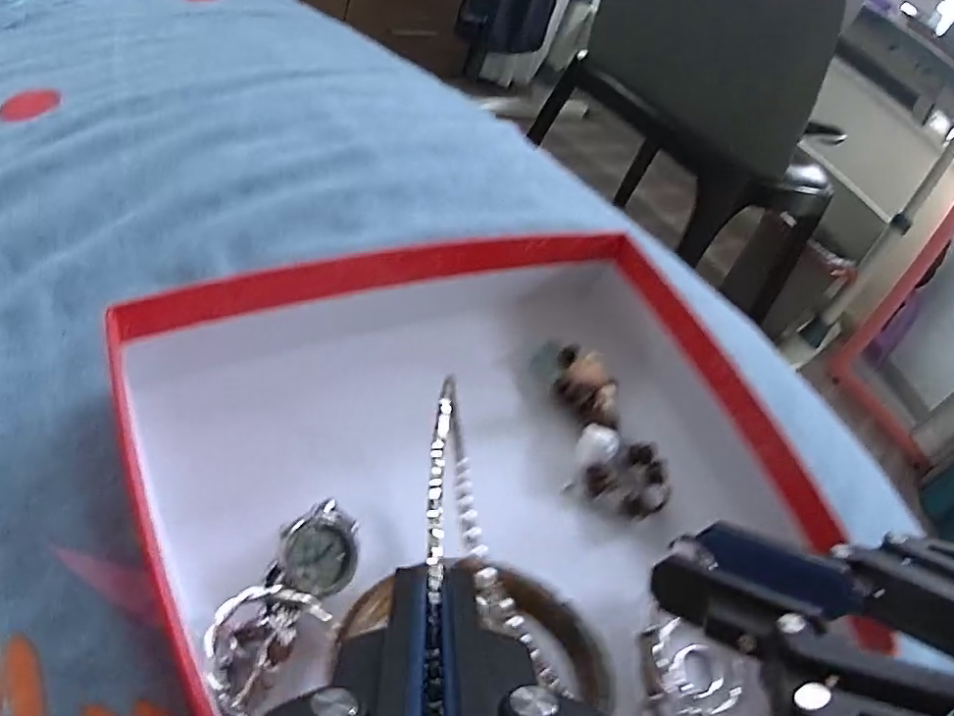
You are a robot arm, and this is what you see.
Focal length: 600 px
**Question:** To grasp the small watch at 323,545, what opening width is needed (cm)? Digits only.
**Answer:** 2.3

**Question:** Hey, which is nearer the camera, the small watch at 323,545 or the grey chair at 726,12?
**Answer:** small watch

